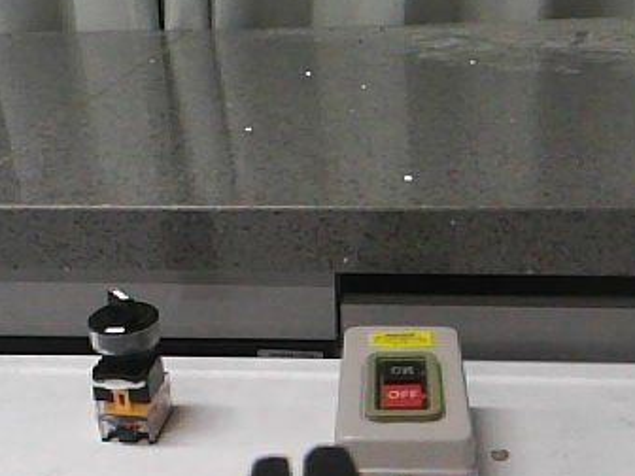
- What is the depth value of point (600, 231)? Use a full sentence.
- Looking through the camera, point (600, 231) is about 486 mm away.
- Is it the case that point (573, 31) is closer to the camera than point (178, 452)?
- Nope.
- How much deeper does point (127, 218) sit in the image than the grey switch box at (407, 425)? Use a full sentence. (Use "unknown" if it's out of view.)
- Seen from the camera, point (127, 218) lies further off than the grey switch box at (407, 425) by about 123 mm.
